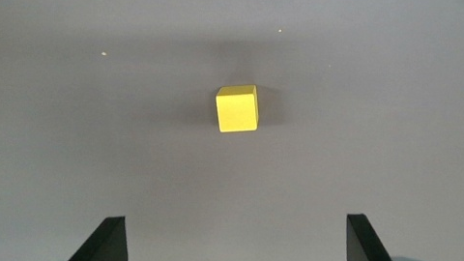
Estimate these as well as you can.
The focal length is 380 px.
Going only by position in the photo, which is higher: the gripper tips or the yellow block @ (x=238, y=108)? the yellow block @ (x=238, y=108)
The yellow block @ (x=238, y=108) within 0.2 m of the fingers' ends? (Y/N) N
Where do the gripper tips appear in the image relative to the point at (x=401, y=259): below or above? above
